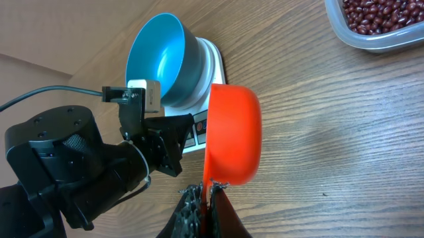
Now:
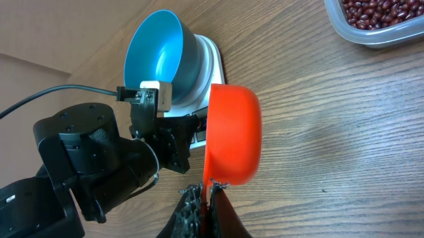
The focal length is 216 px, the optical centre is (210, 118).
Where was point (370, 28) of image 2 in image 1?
[370, 33]
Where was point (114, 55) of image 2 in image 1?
[115, 57]
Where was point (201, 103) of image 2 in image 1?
[202, 106]
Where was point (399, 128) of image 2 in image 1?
[399, 133]
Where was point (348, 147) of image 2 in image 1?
[349, 150]
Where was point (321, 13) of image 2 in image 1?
[322, 17]
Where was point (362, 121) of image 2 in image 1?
[362, 126]
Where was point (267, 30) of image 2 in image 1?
[269, 33]
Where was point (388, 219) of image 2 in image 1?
[389, 223]
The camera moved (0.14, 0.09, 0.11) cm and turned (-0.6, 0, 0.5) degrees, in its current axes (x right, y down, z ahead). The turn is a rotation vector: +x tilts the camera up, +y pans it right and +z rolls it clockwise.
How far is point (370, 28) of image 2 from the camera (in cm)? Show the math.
In image 1: (370, 33)
Lens distortion: small
Corrected for the turn = (370, 33) rotated by (0.6, 0, -0.5) degrees = (370, 29)
Parallax in y = 29 − 28 = 1 px, too small to triangulate
Estimated depth ≈ 21.9 cm
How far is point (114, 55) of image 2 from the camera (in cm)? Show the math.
In image 1: (115, 57)
Lens distortion: small
Corrected for the turn = (115, 57) rotated by (0.6, 0, -0.5) degrees = (114, 55)
Parallax in x = 114 − 114 = 0 px, too small to triangulate
Estimated depth ≈ 69.0 cm
